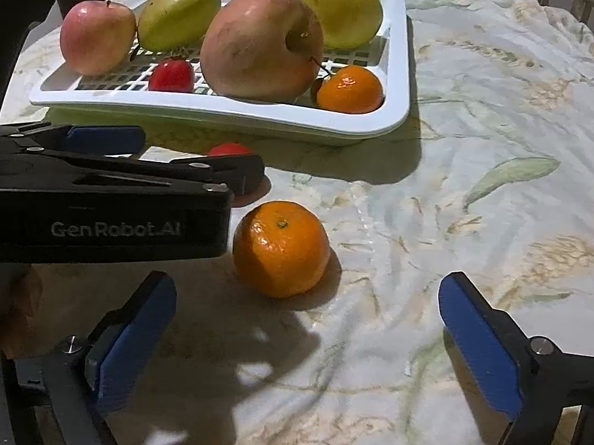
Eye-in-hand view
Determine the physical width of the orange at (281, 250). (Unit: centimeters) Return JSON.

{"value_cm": 3.9}

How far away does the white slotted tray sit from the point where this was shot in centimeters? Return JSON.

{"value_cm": 19.7}

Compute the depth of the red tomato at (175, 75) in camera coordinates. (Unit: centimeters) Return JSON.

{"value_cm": 20.5}

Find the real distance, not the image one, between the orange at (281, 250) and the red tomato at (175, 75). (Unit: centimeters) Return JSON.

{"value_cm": 14.6}

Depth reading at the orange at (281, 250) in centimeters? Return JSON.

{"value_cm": 12.6}

